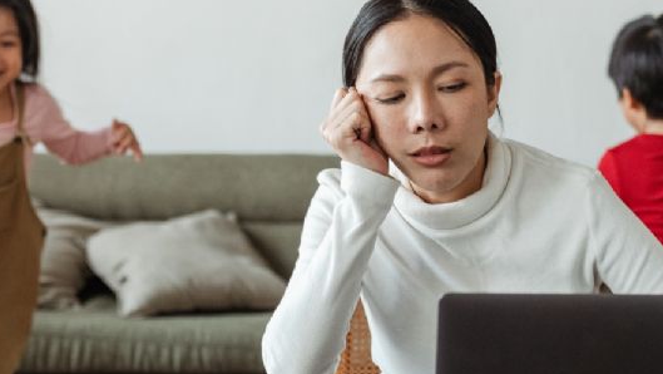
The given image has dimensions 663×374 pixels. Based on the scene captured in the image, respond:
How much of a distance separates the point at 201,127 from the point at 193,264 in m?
0.66

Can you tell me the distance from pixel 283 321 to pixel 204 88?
2.30 metres

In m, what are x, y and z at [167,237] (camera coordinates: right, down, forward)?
(-0.41, 0.13, 3.23)

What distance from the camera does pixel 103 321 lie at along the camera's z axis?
3012mm

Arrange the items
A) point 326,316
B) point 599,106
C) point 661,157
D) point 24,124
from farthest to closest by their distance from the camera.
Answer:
point 599,106 → point 24,124 → point 661,157 → point 326,316

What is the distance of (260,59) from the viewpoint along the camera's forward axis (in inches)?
143

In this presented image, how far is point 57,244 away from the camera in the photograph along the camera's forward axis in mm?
3252

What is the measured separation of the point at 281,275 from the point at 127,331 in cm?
56

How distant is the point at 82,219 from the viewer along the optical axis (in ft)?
11.3

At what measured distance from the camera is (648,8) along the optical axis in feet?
11.6

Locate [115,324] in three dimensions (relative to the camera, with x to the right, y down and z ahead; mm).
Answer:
(-497, 316, 3001)

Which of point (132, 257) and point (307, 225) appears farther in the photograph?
point (132, 257)

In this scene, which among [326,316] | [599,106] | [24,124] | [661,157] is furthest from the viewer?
[599,106]

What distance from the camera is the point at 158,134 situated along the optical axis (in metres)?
3.69

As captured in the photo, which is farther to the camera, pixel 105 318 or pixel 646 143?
pixel 105 318

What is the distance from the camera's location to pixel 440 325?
3.17ft

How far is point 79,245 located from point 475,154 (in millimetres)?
2003

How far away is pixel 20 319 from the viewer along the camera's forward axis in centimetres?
269

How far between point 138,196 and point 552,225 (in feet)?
6.89

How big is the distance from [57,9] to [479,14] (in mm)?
2358

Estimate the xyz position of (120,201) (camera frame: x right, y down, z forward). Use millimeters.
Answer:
(-561, 38, 3457)

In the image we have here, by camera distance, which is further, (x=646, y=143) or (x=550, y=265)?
(x=646, y=143)

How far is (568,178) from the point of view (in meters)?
1.52
